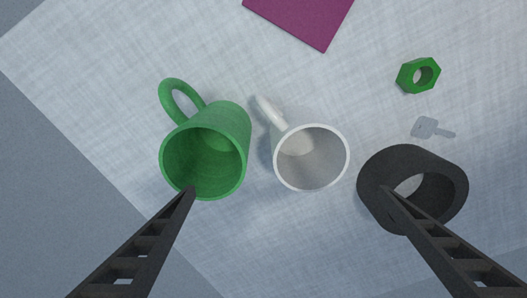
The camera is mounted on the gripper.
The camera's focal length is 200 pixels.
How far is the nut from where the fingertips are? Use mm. The fingertips are 222 millimeters from the nut.
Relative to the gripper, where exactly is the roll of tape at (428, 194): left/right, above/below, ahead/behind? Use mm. It needs 202 millimeters to the right, 102 millimeters down and 132 millimeters forward.
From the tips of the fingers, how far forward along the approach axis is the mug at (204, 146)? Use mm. That'd be 132 millimeters.
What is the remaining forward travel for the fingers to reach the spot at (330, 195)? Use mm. Still 147 millimeters.
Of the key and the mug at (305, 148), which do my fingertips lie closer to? The mug.
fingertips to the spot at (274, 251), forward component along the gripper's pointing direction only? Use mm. Something like 141 millimeters.
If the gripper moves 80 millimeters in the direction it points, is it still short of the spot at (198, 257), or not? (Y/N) Y
